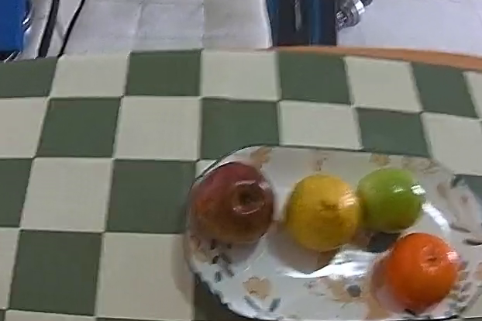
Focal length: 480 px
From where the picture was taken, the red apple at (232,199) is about 14 in away.
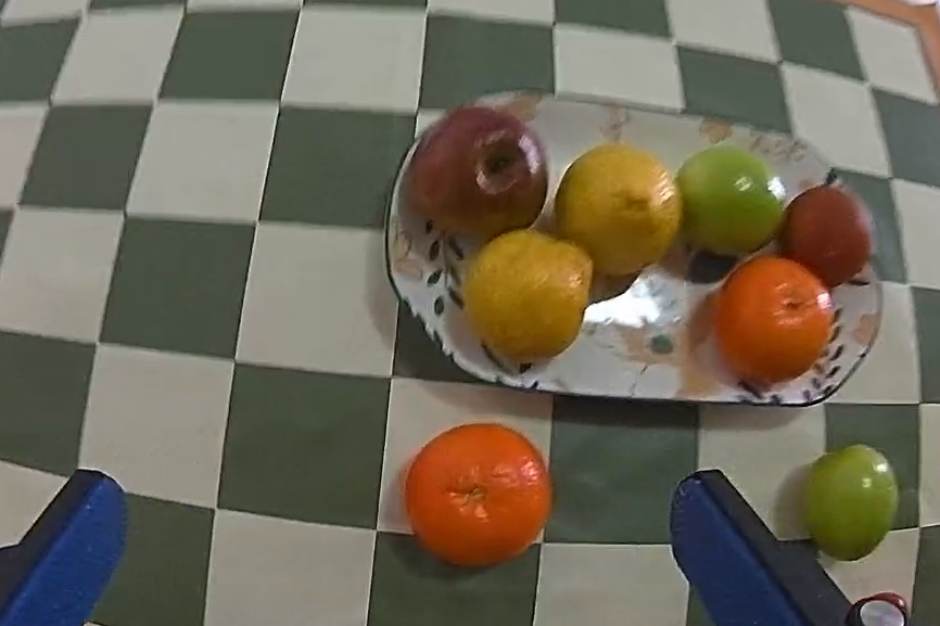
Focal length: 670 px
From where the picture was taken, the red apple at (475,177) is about 11 in away.
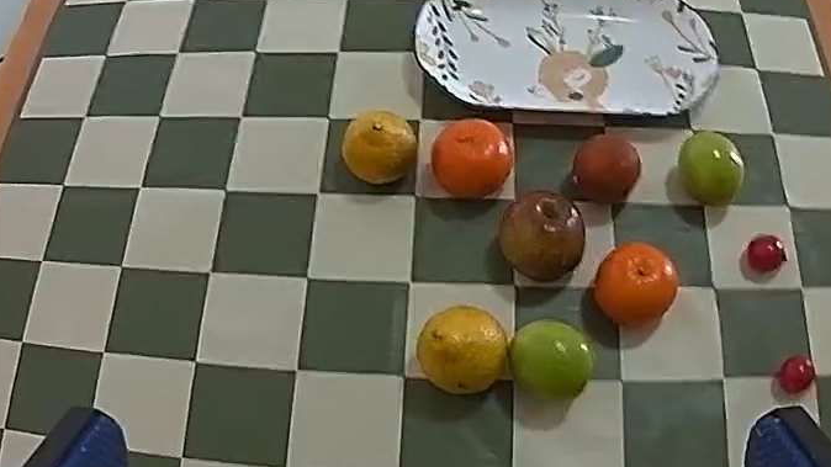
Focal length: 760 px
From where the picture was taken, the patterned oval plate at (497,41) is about 27 in away.
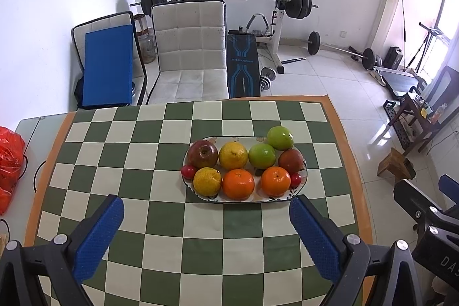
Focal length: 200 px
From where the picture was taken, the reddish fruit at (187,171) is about 16 in away.
